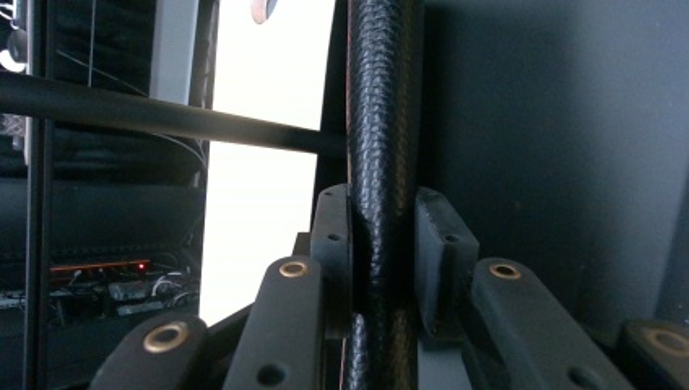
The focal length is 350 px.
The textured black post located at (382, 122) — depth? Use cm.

9.4

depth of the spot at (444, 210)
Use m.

0.091

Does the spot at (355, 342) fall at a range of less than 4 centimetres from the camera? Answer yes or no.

no

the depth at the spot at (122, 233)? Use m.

1.464

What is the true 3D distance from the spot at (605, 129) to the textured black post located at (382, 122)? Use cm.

8.9

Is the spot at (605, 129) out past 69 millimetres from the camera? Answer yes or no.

yes

